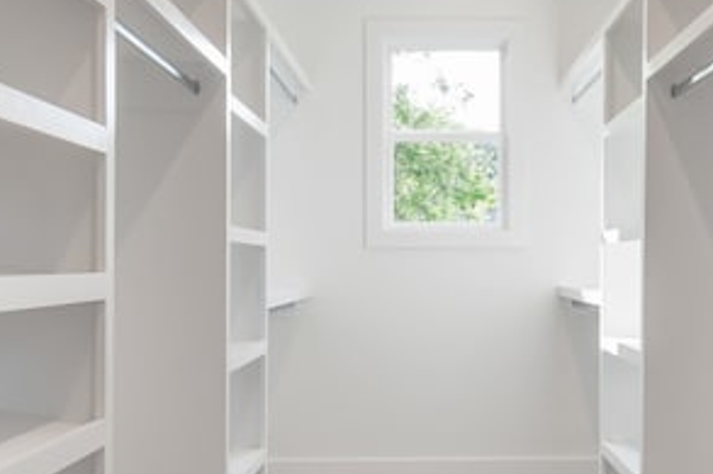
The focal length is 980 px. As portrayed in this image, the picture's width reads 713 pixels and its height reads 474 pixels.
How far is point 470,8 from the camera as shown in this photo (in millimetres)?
4535

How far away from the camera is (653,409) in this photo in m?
2.61

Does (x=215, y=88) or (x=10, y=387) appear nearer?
(x=10, y=387)

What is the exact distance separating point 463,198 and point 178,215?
7.29ft

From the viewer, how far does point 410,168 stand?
466cm

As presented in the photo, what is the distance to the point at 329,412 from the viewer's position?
4548mm

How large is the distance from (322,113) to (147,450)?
2289mm

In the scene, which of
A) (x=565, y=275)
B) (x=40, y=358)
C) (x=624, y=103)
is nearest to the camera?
(x=40, y=358)

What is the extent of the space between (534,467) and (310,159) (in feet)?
5.79

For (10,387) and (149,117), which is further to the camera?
(149,117)

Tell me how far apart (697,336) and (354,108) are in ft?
7.72

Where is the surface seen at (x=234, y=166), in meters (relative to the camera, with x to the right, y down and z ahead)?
(-0.38, -0.22, 3.19)

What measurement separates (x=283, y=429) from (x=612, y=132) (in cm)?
220

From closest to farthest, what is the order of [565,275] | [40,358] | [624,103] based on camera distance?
1. [40,358]
2. [624,103]
3. [565,275]

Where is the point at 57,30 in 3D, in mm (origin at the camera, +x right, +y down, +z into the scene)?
(-449, -313, 1542)

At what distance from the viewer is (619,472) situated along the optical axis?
3.01 metres

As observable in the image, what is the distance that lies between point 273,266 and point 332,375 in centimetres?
57

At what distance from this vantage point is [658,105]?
260 centimetres

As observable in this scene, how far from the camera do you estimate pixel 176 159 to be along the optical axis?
103 inches

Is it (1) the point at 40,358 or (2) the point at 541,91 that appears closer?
(1) the point at 40,358

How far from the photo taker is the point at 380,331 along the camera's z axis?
4541 millimetres

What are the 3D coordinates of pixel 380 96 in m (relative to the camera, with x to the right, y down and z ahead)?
(0.12, -0.66, 4.59)

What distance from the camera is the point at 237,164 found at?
3.21 metres
